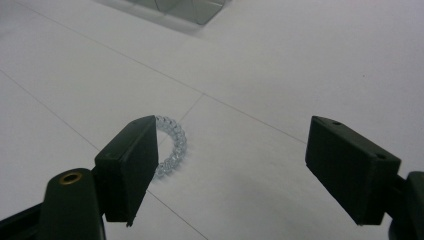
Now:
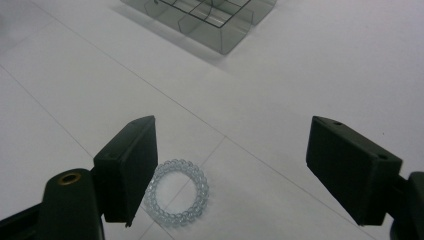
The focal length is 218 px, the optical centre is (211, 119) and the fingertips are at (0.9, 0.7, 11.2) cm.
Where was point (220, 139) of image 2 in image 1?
[198, 97]
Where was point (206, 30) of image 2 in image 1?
[184, 6]
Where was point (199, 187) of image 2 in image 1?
[177, 144]
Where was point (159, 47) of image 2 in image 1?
[139, 26]
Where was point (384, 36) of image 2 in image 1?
out of view
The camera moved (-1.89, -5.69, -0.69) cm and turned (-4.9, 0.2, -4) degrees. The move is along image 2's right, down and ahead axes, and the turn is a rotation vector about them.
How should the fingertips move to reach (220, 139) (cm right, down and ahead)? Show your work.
Match in image 1: (198, 97)
Lens distortion: small
Without the rotation = (198, 97) rotated by (4.9, -0.2, 4) degrees = (199, 77)
Disparity in y = 77 - 139 = -62 px
Pixels from centre = 77 - 119 = -42 px
Depth = (focal length * move down - pixels from centre * move ahead) / disparity = (218 * (-5.69) - (-42) * (-0.69)) / (-62) = (-1240.42 - 28.98) / (-62) = -1269.4 / (-62) = 20.5 cm
Right of the camera = (x - centre x) * depth / focal length = (220 - 211) * 20.5 / 218 = 0.8 cm
Down from the camera = (y - centre y) * depth / focal length = (139 - 119) * 20.5 / 218 = 1.9 cm
From the fingertips = (right, down, depth) - fingertips = (0.8, 1.9, 20.5) - (0.9, 0.7, 11.2) = (-0.1, 1.2, 9.3) cm
Would the fingertips close on that exact spot? no
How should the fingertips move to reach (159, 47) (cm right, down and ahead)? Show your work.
Match in image 1: (139, 26)
Lens distortion: small
Without the rotation = (139, 26) rotated by (4.9, -0.2, 4) degrees = (143, -2)
Disparity in y = -2 - 47 = -49 px
Pixels from centre = -2 - 119 = -121 px
Depth = (focal length * move down - pixels from centre * move ahead) / disparity = (218 * (-5.69) - (-121) * (-0.69)) / (-49) = (-1240.42 - 83.49) / (-49) = -1323.91 / (-49) = 27.0 cm
Right of the camera = (x - centre x) * depth / focal length = (159 - 211) * 27.0 / 218 = -6.4 cm
Down from the camera = (y - centre y) * depth / focal length = (47 - 119) * 27.0 / 218 = -8.9 cm
From the fingertips = (right, down, depth) - fingertips = (-6.4, -8.9, 27.0) - (0.9, 0.7, 11.2) = (-7.3, -9.6, 15.8) cm
Would the fingertips close on that exact spot? no
